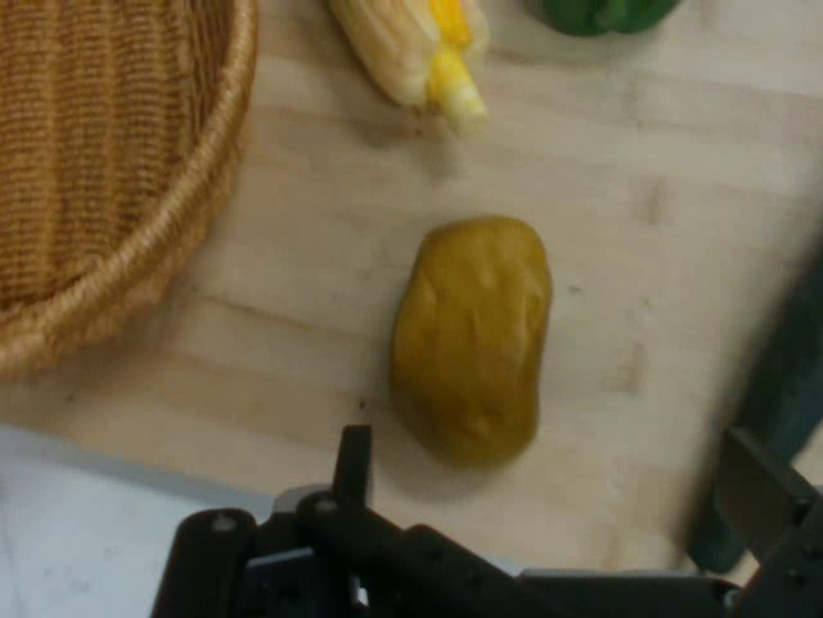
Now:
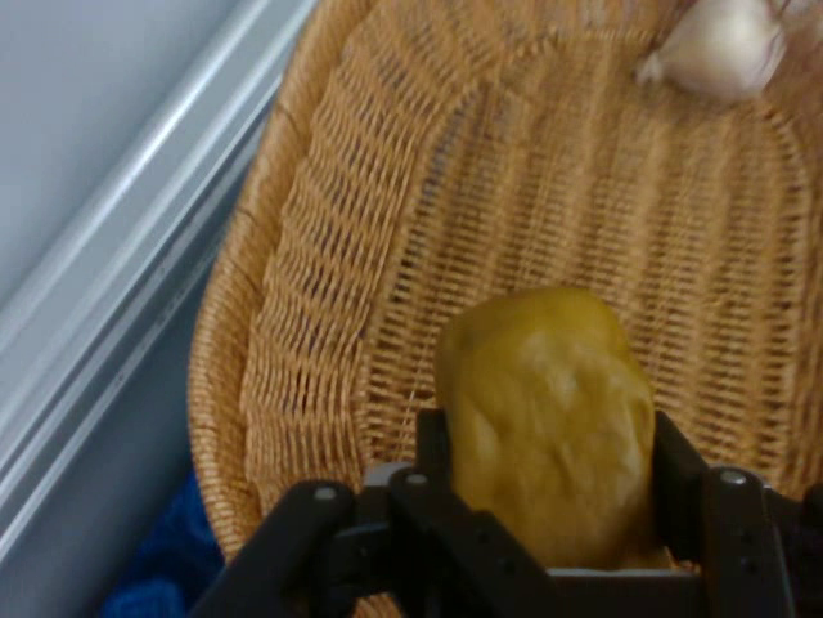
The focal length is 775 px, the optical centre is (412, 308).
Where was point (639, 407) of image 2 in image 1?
moved
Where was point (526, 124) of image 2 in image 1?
out of view
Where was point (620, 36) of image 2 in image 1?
out of view
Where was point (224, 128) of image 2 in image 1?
out of view
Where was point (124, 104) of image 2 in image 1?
out of view
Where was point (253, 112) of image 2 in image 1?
out of view
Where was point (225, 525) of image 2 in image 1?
out of view
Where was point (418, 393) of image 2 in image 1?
out of view
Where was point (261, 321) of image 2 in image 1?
out of view
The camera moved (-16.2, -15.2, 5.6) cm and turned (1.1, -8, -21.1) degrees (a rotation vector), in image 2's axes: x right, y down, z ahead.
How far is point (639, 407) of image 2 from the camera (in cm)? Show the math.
Match in image 1: it moved, so can't triangulate
Estimated depth ~ 15.6 cm
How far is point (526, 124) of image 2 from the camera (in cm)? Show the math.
Match in image 1: out of view, so can't triangulate
Estimated depth ~ 36.2 cm
